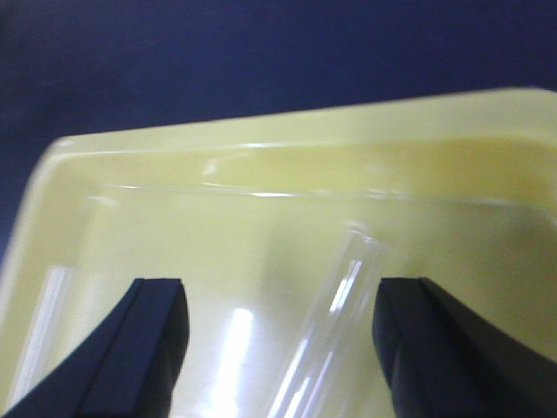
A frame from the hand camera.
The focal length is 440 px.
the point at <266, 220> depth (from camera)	20.7cm
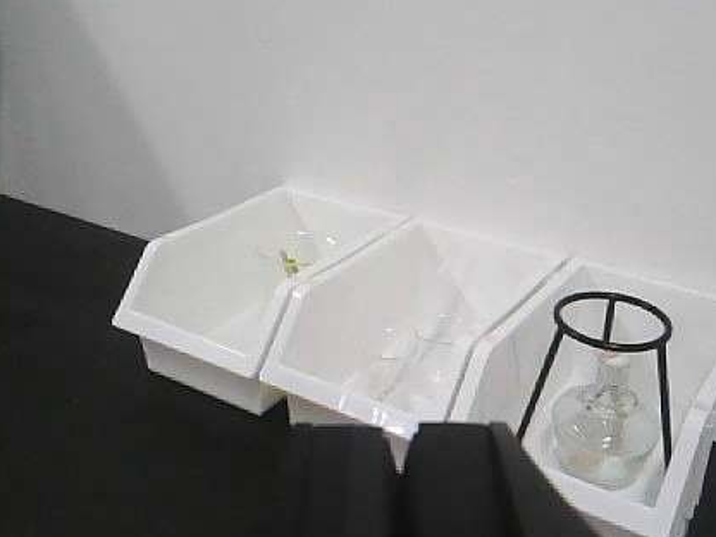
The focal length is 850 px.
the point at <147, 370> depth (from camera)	77.6cm
